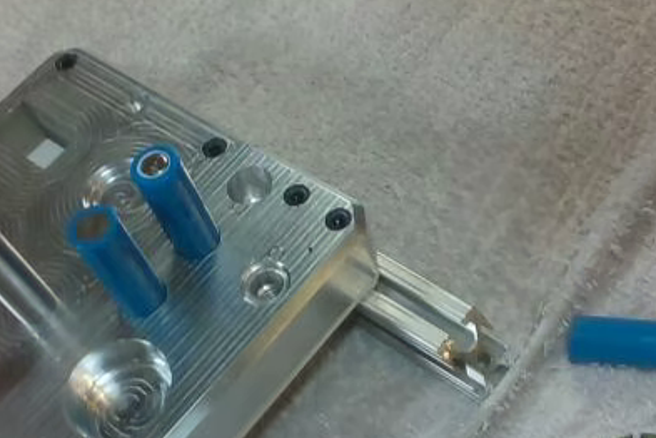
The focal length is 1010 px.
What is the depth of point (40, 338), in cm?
38.5
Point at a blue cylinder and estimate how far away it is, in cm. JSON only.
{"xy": [161, 176], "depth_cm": 35.2}
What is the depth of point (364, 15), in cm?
51.9
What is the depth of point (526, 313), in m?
0.417
